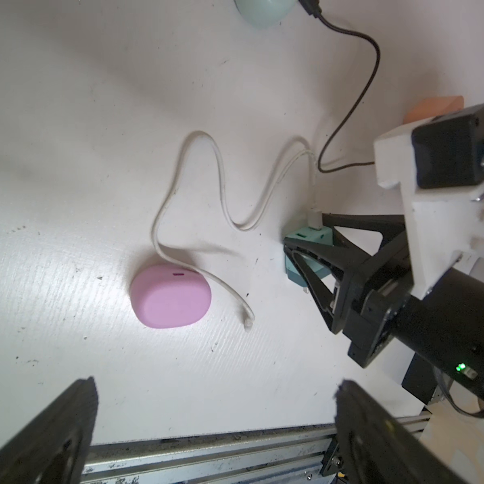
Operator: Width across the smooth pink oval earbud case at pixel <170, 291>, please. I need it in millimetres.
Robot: 57 millimetres.
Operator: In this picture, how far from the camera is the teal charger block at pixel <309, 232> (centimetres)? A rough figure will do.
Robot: 25 centimetres.
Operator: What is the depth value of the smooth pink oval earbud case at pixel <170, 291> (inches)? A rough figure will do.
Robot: 7 inches.
